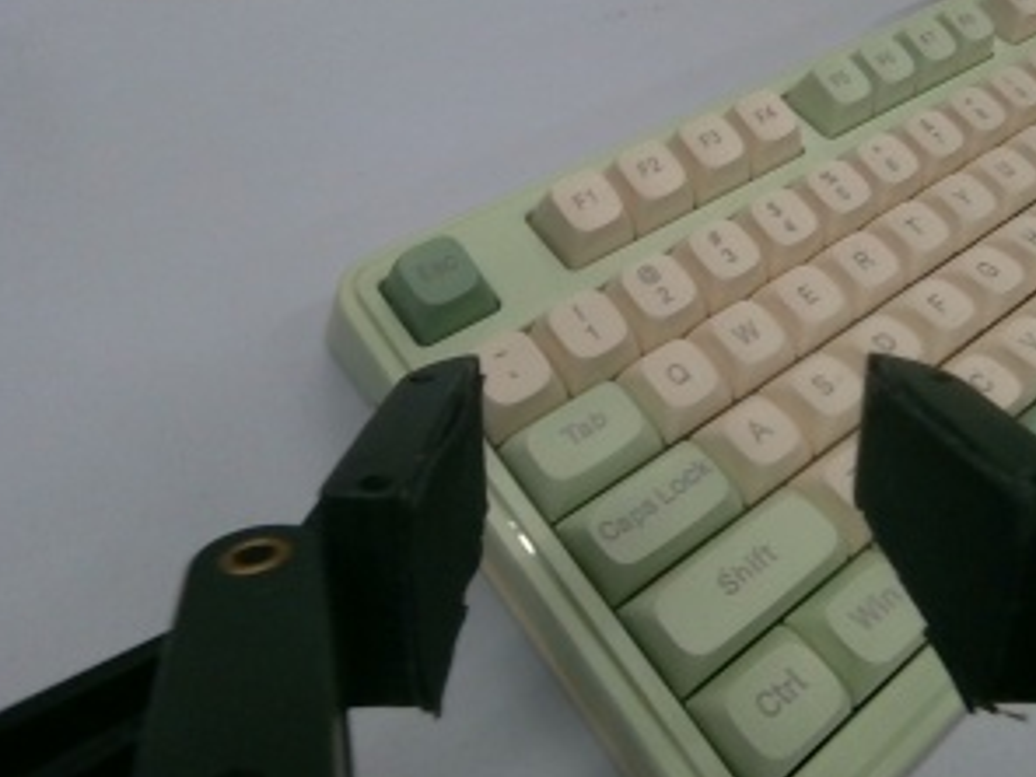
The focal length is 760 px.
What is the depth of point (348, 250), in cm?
21.0
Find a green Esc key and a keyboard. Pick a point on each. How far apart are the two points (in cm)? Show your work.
Green Esc key: at (439, 288), depth: about 15.4 cm
Keyboard: at (1013, 201), depth: about 19.5 cm
Offset in the image plane: about 14.2 cm
Depth offset = 19.5 - 15.4 = 4.1 cm
Straight-line distance = sqrt(offset in the image plane^2 + depth offset^2) = sqrt(14.2^2 + 4.1^2) = 14.8 cm
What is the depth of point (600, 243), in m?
0.172
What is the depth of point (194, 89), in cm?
24.7
